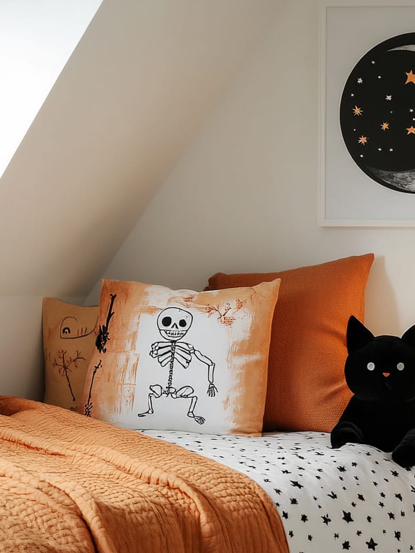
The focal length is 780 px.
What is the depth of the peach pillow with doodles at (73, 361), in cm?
237.3
